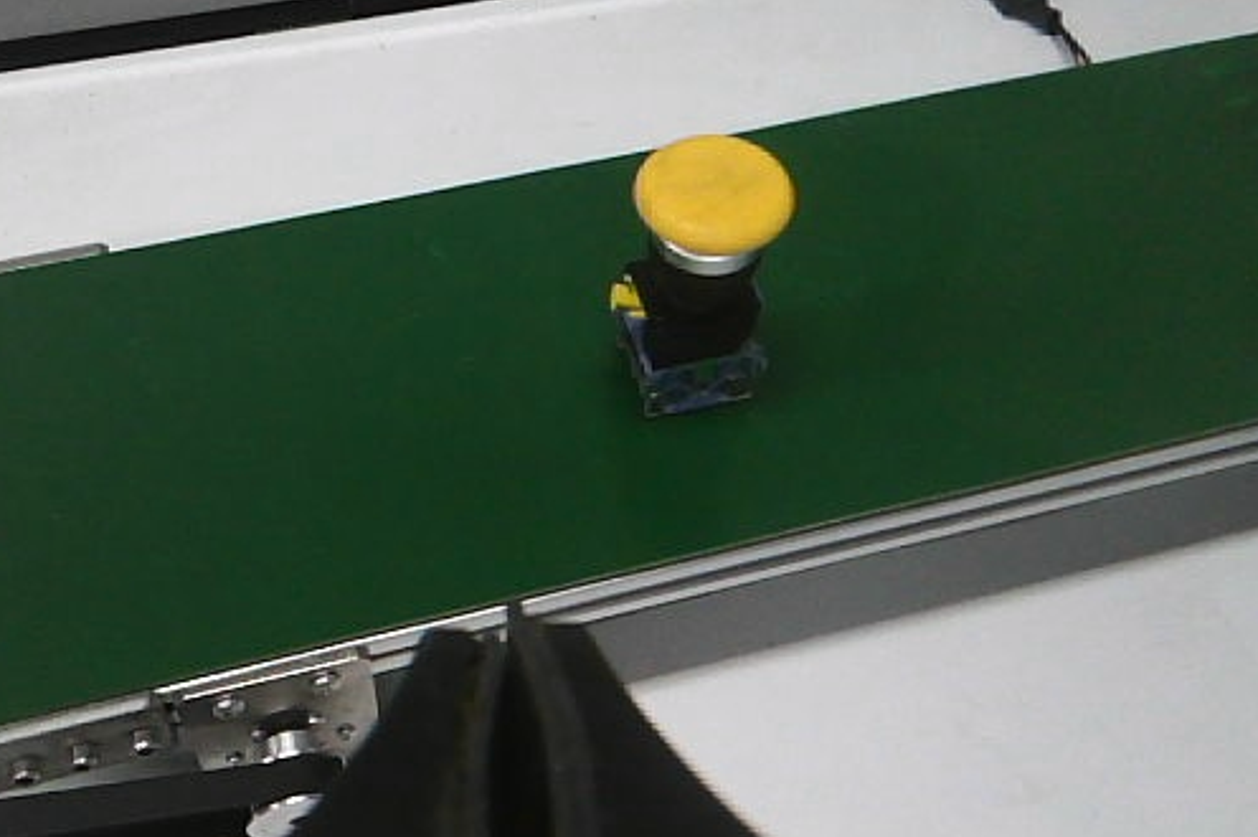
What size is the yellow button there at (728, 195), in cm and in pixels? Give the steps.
Actual size ≈ 3.7 cm
Opposite edges: (635, 195), (795, 195)
Size in pixels = 795 − 635 = 160 px
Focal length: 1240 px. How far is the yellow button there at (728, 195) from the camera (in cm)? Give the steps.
Depth = focal length × actual size / size in pixels = 1240 × 3.7 / 160 = 28.7 cm
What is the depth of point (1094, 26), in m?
0.55
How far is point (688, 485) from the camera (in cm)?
33.9
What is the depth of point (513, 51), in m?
0.55
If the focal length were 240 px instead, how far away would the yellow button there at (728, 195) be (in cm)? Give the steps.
Depth = focal length × actual size / size in pixels = 240 × 3.7 / 160 = 5.5 cm
